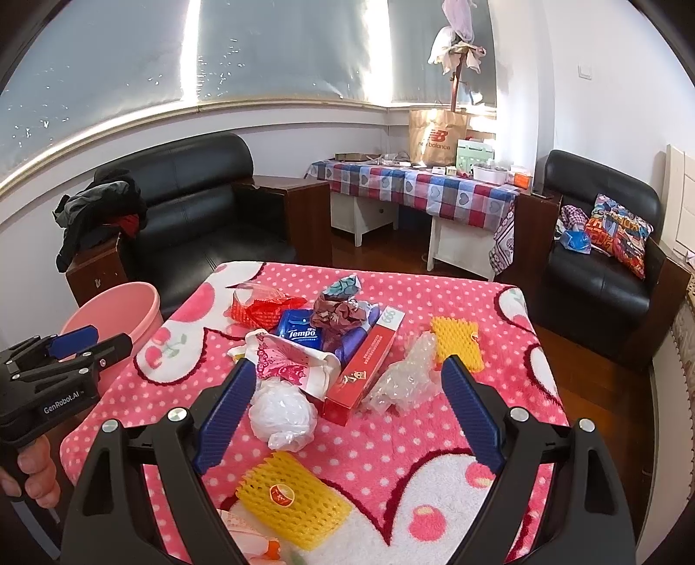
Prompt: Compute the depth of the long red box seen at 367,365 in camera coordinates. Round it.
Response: roughly 23 cm

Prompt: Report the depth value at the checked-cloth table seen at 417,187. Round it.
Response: roughly 122 cm

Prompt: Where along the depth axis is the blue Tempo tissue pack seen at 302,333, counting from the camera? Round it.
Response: roughly 28 cm

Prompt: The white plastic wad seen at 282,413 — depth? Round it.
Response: roughly 18 cm

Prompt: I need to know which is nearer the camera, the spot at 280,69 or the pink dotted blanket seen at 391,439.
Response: the pink dotted blanket seen at 391,439

